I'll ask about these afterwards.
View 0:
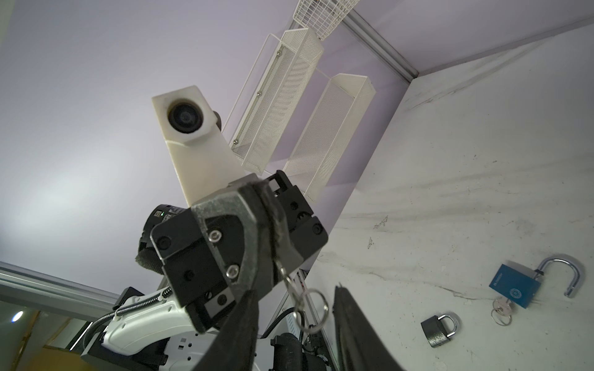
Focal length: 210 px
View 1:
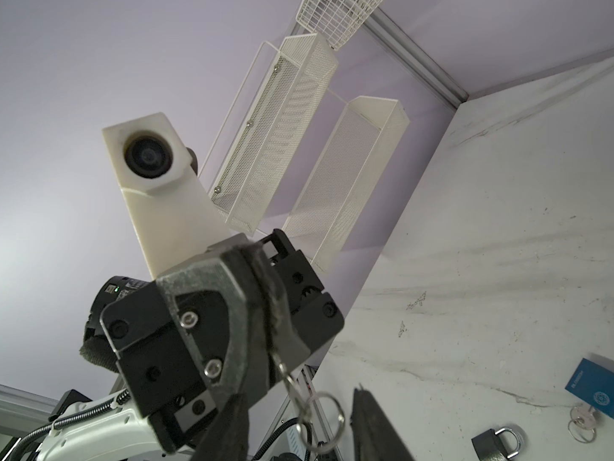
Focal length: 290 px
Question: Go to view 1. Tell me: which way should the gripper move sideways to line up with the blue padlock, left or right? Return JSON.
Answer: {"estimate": "right"}

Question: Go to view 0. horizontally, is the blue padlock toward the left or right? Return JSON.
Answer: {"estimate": "right"}

